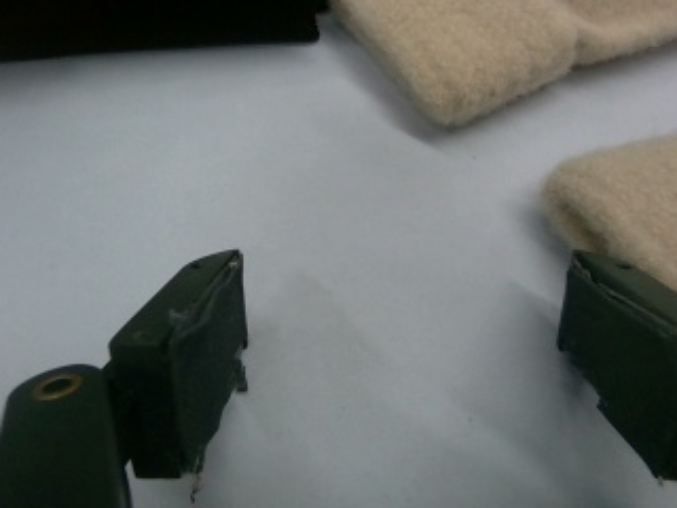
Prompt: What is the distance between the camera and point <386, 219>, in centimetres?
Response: approximately 12.2 centimetres

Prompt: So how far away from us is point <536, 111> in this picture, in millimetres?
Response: approximately 139 millimetres

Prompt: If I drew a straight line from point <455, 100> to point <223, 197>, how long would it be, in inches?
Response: approximately 2.7 inches

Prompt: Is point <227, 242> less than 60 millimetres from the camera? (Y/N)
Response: N

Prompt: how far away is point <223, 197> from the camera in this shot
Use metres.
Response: approximately 0.128 metres

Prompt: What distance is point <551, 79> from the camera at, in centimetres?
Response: approximately 13.5 centimetres

